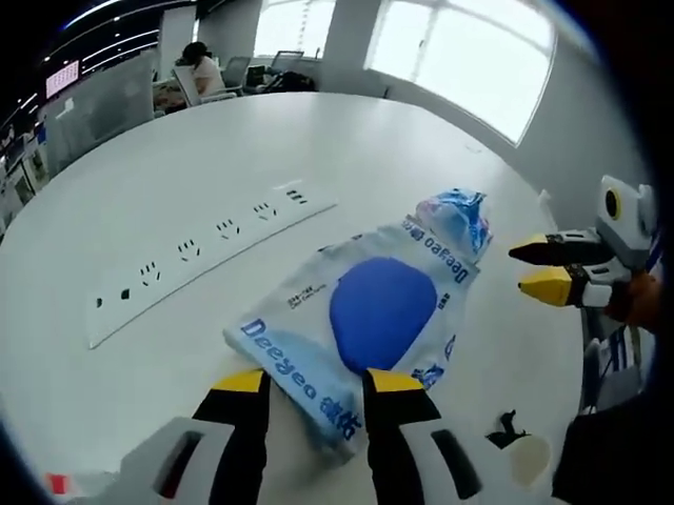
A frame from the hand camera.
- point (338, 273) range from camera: 177 mm
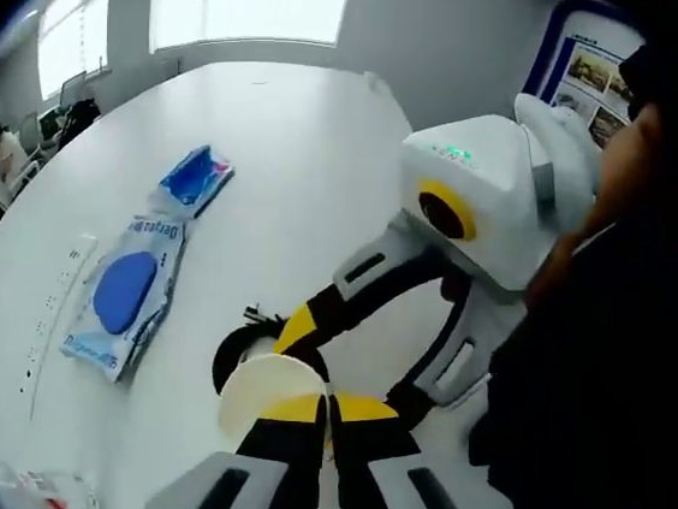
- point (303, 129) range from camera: 562 mm
